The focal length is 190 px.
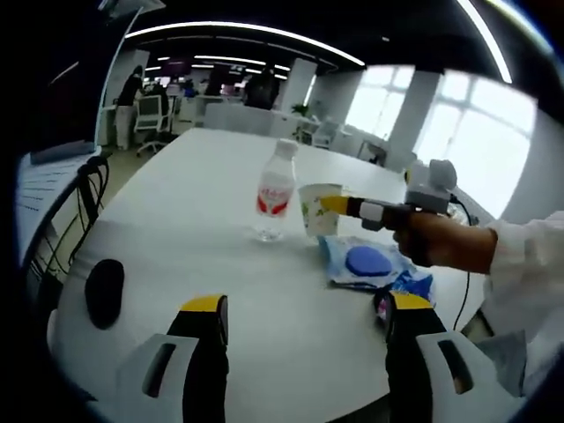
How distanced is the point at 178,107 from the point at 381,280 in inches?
210.43

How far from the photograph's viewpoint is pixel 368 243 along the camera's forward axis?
0.399 metres

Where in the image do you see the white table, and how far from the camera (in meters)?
(193, 238), 0.280 meters

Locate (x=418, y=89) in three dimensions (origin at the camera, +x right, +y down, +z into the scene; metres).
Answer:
(2.003, -2.175, 2.161)

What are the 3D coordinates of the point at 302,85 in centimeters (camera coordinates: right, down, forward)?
(5.7, -382.8, 450.6)

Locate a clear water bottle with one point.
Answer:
(274, 191)

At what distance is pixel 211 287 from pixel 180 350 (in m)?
0.198

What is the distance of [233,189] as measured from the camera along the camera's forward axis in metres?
0.446

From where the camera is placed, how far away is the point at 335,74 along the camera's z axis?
440.0 centimetres

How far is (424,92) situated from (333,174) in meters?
2.968

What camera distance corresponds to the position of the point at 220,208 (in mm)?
369

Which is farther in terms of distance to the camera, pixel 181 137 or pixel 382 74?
pixel 382 74

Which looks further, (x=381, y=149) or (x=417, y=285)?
(x=381, y=149)

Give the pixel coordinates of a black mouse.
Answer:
(103, 293)

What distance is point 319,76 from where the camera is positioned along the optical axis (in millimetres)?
5167

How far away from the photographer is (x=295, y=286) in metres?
0.271

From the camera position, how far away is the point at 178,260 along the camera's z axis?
0.235m

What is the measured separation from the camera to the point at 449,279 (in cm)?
39.2

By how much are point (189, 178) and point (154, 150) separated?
109.16 inches

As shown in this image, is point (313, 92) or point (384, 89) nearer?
point (384, 89)
